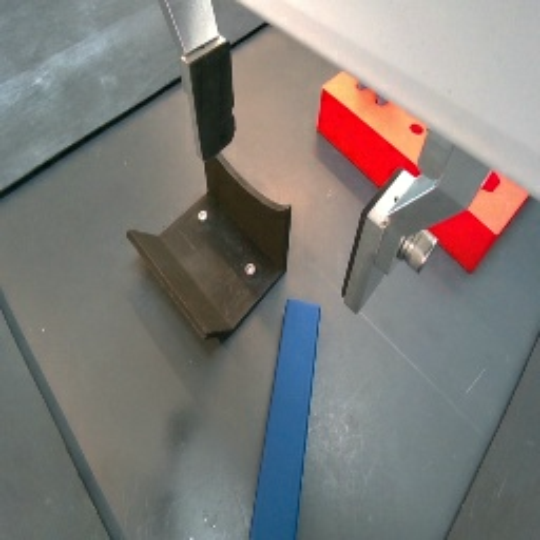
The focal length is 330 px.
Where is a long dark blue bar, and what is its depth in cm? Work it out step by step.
Pixel: (281, 465)
Edges: (269, 419), (307, 423)
Apparent size = sqrt((307 - 269)**2 + (423 - 419)**2) = 38 px
Physical size ~ 3.0 cm
Depth = focal length * physical size / apparent size = 330 * 3.0 / 38 = 26.1 cm
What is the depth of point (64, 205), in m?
0.383
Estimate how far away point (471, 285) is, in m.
0.338
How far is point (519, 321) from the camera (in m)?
0.320
